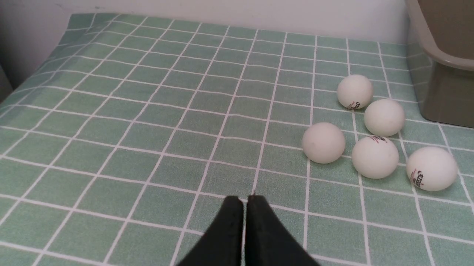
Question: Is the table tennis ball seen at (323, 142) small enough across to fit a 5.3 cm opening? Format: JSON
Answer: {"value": true}

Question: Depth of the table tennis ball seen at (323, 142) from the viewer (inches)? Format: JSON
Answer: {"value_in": 12.2}

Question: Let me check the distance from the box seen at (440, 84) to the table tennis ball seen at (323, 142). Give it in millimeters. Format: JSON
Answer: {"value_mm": 143}

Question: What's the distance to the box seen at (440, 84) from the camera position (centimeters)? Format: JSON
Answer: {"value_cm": 34.1}

